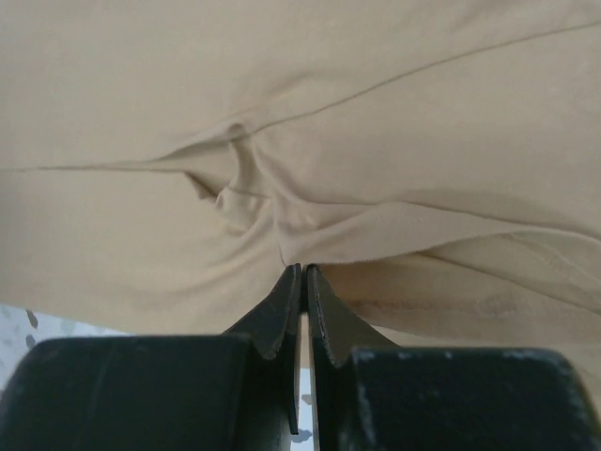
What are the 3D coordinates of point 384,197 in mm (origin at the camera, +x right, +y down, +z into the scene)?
(37, -16, 178)

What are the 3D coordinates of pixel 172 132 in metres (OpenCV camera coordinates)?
(-0.080, -0.058, 0.216)

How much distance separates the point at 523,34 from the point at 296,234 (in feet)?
0.421

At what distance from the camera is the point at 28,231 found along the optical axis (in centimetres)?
28.9

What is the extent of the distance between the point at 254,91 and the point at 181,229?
0.096m

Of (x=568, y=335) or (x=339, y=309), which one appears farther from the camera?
(x=568, y=335)

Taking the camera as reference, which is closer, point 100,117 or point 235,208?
point 235,208

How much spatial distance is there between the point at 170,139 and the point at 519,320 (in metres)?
0.206

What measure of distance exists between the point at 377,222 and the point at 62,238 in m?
0.241

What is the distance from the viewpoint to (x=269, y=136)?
0.625 ft

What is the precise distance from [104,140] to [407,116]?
0.190m

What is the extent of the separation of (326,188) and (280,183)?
2.3 centimetres

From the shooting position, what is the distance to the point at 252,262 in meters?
0.214

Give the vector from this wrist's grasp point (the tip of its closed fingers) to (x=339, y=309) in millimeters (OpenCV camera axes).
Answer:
(10, 3, -51)

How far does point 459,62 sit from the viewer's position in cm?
15.6

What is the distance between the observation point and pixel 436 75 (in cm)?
16.0

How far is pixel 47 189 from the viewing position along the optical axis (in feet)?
0.883

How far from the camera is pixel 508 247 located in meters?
0.159

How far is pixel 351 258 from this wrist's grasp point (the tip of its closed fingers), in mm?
36

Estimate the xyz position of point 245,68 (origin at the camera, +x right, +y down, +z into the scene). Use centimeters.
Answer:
(-3.2, -8.5, 19.1)

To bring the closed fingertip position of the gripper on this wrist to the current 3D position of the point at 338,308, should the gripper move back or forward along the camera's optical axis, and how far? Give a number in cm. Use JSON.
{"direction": "back", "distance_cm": 5.0}

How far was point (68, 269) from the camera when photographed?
0.281m

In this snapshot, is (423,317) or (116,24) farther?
(116,24)

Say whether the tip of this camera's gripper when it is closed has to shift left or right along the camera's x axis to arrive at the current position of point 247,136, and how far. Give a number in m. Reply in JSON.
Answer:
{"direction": "left", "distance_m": 0.031}

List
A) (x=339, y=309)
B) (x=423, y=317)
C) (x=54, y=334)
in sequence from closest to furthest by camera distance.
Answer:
1. (x=339, y=309)
2. (x=423, y=317)
3. (x=54, y=334)

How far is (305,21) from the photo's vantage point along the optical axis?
6.87 inches

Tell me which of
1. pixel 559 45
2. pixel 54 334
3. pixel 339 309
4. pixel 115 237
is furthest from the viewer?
pixel 54 334
